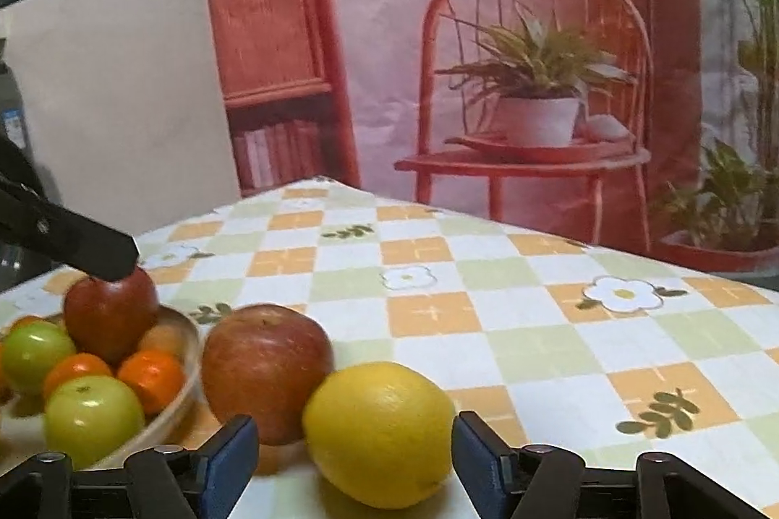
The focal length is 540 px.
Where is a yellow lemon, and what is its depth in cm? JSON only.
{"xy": [377, 423], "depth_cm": 18.2}
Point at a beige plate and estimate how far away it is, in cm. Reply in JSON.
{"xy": [19, 419], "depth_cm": 26.5}
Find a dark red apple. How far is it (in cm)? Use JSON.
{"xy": [108, 318], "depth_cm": 27.8}
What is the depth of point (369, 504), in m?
0.188
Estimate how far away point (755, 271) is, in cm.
89.9
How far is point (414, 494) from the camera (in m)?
0.180
